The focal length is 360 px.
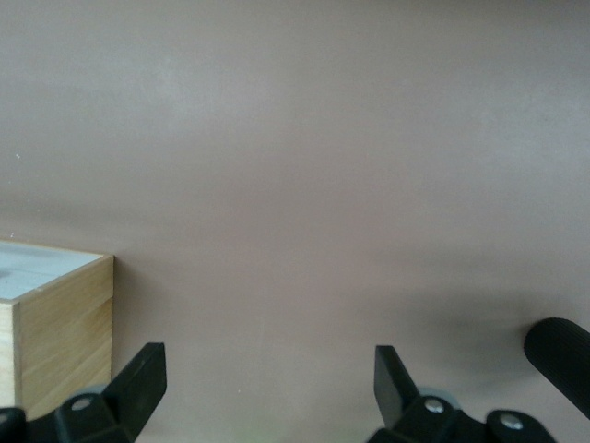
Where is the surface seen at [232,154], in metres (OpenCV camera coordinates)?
(-0.101, -0.107, 0.557)

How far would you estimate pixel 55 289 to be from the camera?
46.8 cm

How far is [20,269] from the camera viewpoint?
49.3 cm

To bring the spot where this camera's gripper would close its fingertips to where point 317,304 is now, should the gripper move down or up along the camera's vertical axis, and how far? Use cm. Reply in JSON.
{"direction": "down", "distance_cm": 7.6}

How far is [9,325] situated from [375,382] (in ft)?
1.43

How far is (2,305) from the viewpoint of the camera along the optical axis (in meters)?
0.40

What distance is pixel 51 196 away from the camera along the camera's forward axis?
588 mm

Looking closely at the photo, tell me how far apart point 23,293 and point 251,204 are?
316mm

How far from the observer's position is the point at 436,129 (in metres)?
0.53

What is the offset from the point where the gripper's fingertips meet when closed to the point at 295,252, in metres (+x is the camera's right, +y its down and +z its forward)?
(0.008, -0.012, 0.418)

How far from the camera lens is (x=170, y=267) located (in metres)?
0.60

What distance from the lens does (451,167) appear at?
0.54 m

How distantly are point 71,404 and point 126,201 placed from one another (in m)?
0.49

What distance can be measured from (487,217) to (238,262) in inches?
15.83

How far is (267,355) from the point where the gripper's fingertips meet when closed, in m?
0.49

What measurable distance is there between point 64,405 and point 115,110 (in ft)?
1.71

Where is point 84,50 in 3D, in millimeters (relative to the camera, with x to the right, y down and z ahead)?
(-326, -264, 540)

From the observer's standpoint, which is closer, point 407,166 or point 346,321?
point 407,166

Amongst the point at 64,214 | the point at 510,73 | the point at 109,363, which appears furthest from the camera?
the point at 109,363

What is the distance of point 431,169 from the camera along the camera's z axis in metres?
0.54

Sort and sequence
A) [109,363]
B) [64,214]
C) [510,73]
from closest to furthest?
[510,73]
[64,214]
[109,363]

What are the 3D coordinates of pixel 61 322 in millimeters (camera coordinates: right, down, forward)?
(-325, 137, 487)

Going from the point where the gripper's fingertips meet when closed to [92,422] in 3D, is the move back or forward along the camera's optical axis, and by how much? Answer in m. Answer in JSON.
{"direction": "back", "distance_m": 0.066}

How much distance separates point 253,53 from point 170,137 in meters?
0.18

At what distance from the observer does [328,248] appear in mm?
577

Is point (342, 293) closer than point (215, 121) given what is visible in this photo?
No

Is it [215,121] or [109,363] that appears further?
[109,363]
